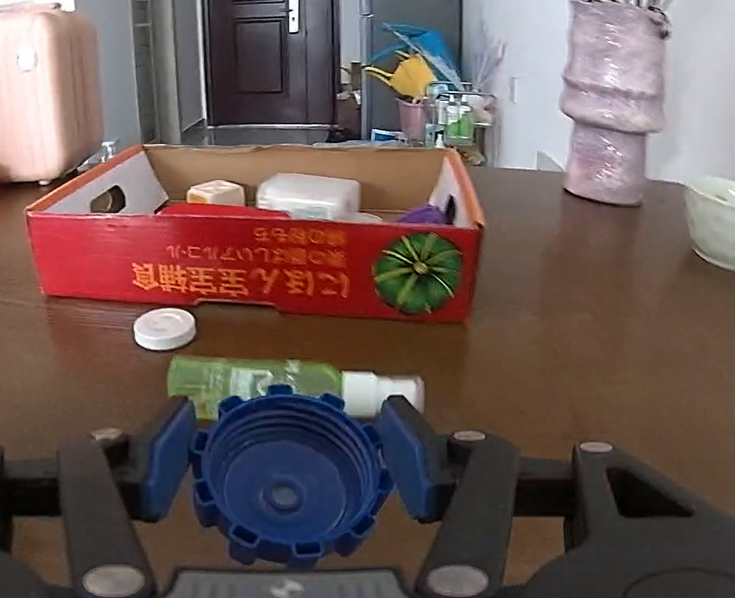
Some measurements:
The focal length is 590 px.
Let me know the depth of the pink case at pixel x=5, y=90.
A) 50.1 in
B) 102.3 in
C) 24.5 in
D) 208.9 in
C)
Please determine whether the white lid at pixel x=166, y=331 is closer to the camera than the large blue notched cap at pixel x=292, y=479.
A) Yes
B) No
B)
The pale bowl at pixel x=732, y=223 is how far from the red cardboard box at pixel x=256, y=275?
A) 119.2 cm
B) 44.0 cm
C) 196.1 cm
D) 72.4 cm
B)
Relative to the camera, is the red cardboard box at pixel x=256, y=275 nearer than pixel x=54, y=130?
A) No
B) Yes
B)
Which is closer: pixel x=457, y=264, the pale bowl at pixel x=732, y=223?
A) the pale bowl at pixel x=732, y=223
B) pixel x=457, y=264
B)
